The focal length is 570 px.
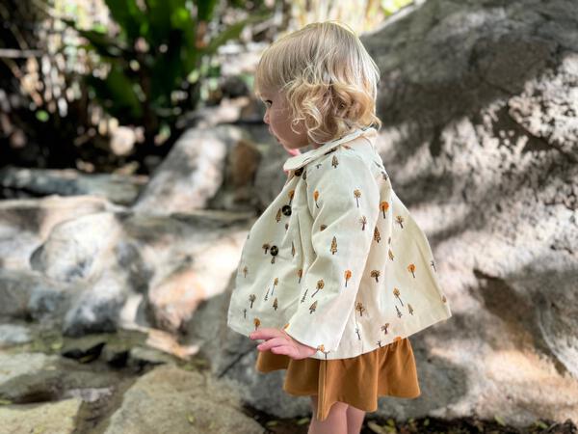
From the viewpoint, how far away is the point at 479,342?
226cm

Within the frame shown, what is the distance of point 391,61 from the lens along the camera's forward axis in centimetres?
276

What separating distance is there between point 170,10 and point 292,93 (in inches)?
143

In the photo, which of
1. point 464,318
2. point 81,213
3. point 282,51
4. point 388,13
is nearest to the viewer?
point 282,51

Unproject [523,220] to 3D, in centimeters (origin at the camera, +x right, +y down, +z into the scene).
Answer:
(92, 1, 224)

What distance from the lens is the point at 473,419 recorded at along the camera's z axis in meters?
2.15

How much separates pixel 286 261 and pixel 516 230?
1.14 m

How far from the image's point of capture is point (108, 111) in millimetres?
5094

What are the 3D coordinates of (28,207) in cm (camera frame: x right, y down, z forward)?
(-155, -5, 341)

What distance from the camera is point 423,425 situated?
2172 millimetres

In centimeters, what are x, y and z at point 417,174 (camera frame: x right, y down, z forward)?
(57, -19, 254)

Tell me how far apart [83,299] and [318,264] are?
1820mm

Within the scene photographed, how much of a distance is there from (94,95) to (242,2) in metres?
2.71

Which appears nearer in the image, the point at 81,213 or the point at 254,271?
the point at 254,271

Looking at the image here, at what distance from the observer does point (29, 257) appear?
317 cm

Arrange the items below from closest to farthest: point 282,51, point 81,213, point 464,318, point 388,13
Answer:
point 282,51, point 464,318, point 81,213, point 388,13

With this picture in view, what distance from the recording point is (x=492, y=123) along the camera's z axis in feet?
7.80

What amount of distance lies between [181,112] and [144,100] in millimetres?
455

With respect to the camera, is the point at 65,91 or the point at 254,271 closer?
the point at 254,271

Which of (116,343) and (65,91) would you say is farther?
(65,91)

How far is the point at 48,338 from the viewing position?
270cm

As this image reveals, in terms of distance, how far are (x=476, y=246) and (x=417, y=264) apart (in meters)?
0.82

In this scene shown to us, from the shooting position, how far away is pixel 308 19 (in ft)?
18.5
